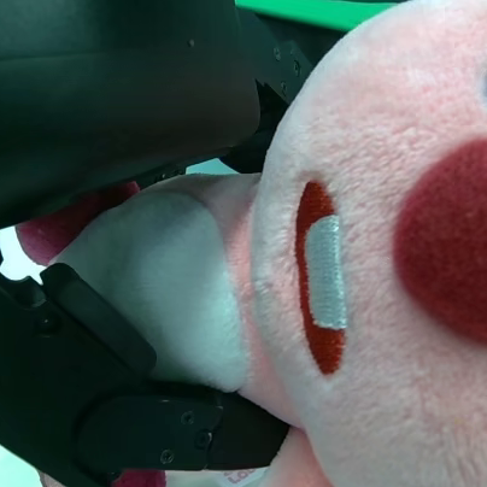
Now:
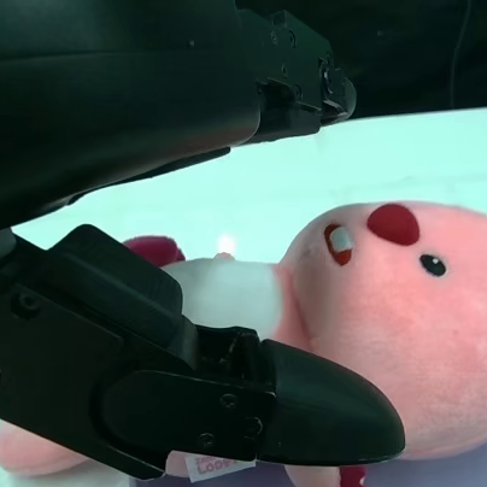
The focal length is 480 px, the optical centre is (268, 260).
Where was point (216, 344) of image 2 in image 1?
on the gripper
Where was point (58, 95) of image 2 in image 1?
on the gripper
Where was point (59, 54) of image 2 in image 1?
on the gripper
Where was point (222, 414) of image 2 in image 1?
on the gripper
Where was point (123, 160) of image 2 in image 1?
on the gripper
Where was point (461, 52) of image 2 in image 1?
out of view
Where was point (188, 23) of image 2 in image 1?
on the gripper
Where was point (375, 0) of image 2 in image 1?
out of view
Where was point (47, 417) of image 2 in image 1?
on the gripper
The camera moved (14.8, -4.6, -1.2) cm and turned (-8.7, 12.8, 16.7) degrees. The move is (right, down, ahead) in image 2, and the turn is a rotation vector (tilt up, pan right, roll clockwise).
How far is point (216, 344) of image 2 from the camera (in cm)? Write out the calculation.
In image 1: it moves with the camera, so can't triangulate
Depth: about 11.4 cm
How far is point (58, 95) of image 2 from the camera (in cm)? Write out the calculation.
In image 1: it moves with the camera, so can't triangulate
Depth: about 6.1 cm
